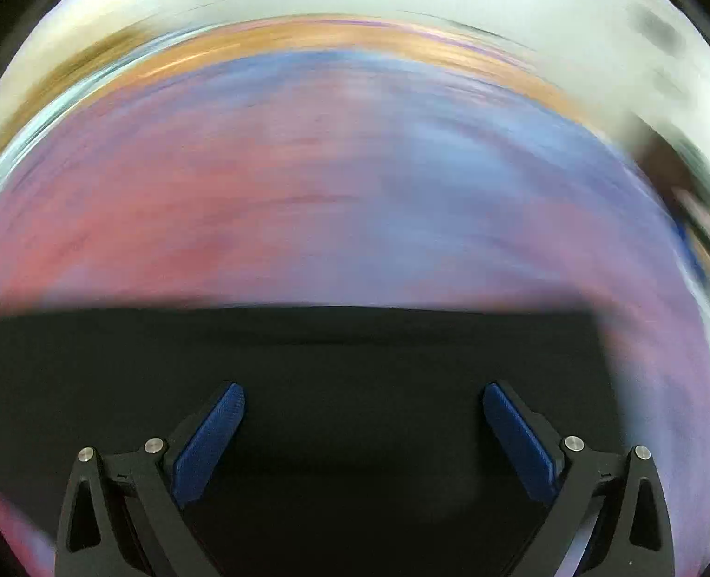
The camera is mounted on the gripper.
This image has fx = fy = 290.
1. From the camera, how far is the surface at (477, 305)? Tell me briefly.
Estimated at 5.3 inches.
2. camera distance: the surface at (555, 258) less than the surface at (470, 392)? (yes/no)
no
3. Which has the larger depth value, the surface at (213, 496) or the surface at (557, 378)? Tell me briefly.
The surface at (557, 378) is the more distant one.
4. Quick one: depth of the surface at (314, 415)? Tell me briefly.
Its depth is about 4.3 inches.
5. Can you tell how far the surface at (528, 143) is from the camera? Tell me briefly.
About 8.9 inches.
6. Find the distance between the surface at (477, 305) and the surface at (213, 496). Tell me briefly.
That's roughly 6.1 inches.
